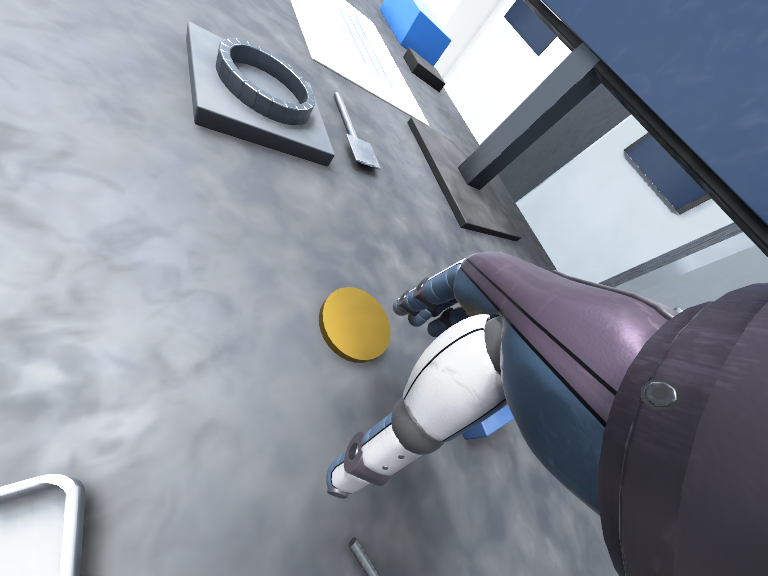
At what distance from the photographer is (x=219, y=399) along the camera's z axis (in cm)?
17.0

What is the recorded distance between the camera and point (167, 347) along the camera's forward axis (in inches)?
6.60

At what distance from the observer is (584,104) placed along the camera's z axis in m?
1.711

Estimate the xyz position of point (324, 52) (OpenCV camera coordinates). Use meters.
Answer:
(-0.107, -0.425, 0.508)

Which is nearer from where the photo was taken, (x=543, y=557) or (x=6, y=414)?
(x=6, y=414)

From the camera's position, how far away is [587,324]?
54mm

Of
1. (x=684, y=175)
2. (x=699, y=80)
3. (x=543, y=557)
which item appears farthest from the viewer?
(x=684, y=175)

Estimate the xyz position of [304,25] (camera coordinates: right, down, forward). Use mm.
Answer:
(-145, -479, 514)

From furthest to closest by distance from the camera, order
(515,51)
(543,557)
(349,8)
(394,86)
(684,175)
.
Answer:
(515,51)
(684,175)
(349,8)
(394,86)
(543,557)

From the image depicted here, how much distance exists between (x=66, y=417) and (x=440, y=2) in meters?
2.596

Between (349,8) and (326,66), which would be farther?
(349,8)

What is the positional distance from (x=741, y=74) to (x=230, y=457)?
609 mm

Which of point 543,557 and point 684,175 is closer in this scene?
point 543,557

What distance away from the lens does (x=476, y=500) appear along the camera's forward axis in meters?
0.243

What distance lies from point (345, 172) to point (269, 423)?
0.305 meters

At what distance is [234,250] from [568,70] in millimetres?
564

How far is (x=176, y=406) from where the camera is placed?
0.516 ft

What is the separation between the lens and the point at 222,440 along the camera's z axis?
0.531ft

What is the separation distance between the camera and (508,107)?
173.0 centimetres

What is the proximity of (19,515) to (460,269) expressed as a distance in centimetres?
19.9

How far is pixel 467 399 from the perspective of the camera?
0.241 ft

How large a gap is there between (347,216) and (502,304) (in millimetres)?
276

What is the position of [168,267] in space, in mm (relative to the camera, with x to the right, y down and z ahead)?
(-145, -14, 189)
